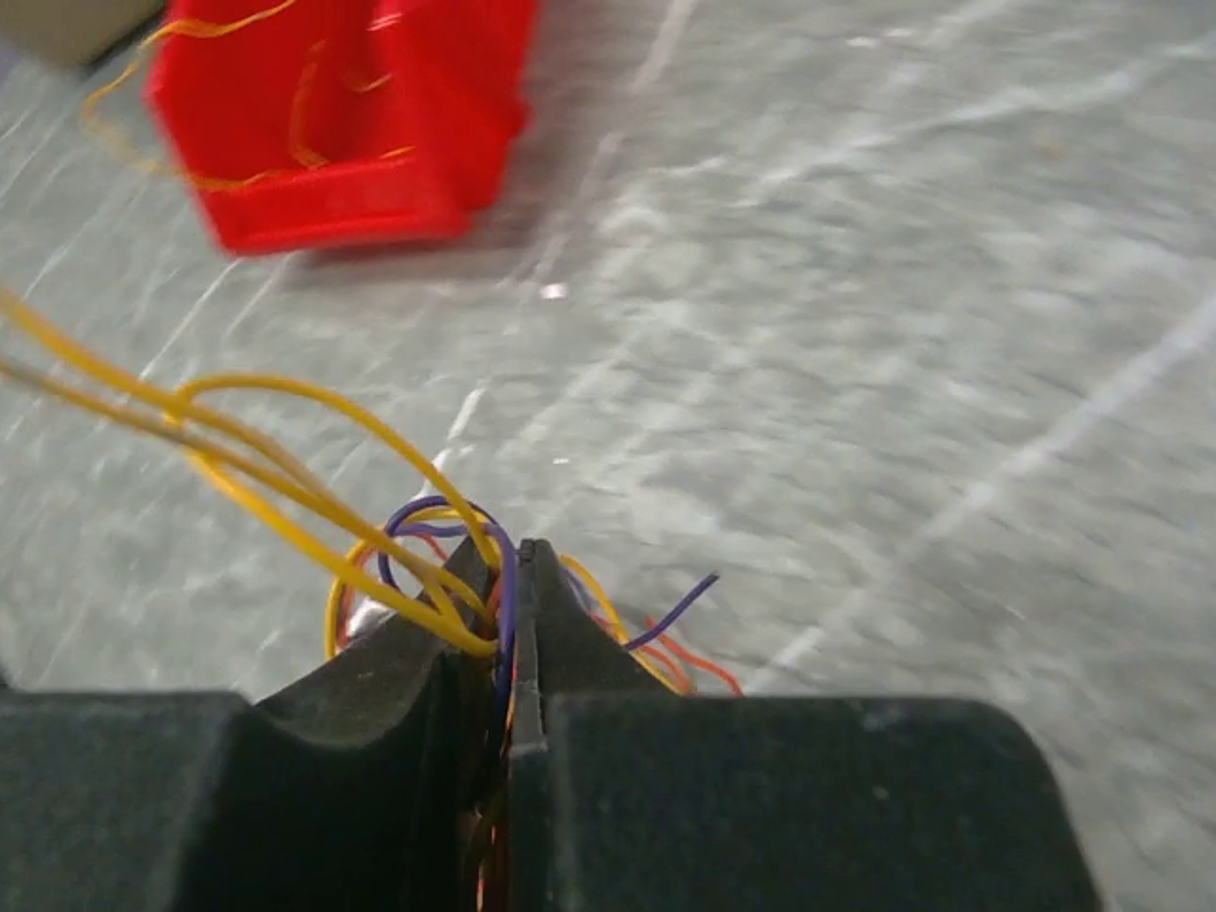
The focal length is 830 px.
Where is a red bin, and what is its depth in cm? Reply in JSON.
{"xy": [341, 113], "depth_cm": 35.9}
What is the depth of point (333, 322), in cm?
33.3
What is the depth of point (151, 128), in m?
0.451
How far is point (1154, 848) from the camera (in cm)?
16.6
